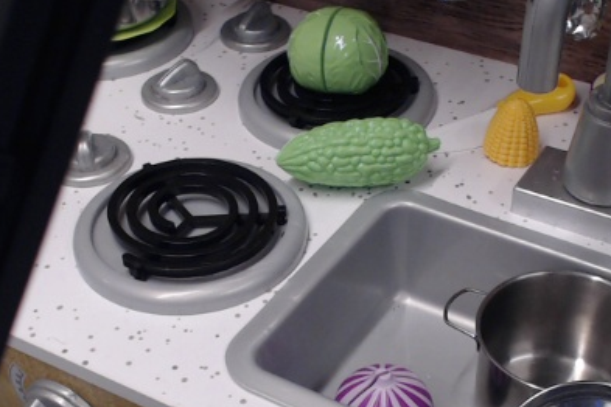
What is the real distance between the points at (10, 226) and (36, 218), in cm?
0.5
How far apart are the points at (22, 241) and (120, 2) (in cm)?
4.4
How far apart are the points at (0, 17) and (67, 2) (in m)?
0.011
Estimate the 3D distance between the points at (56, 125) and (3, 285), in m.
0.030
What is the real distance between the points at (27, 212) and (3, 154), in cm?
1.2
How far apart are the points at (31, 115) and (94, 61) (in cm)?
1.4
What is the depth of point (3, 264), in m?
0.166
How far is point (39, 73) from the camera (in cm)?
15.2
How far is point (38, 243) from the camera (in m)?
0.169
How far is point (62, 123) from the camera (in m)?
0.160
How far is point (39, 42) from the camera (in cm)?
14.9
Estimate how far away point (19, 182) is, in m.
0.159
